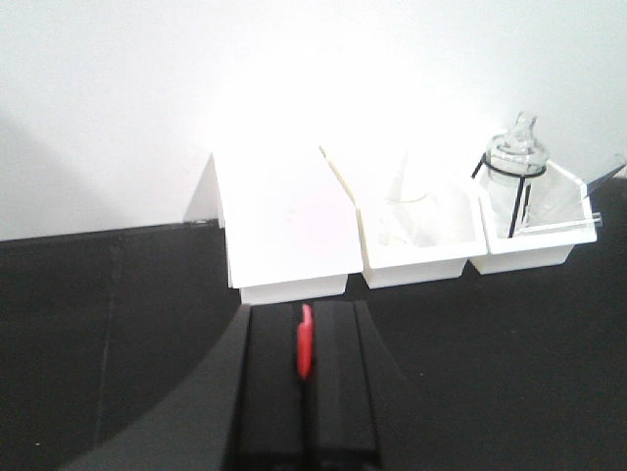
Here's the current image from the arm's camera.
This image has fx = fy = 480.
<question>So how far is the surface at (354, 396) from the surface at (50, 319) in metres?</question>
<answer>0.56 m</answer>
<question>The surface at (610, 188) — depth in metres?</question>
<answer>0.86 m</answer>
<question>Let me know the depth of the surface at (244, 287). Give it in metres.</question>
<answer>0.56 m</answer>
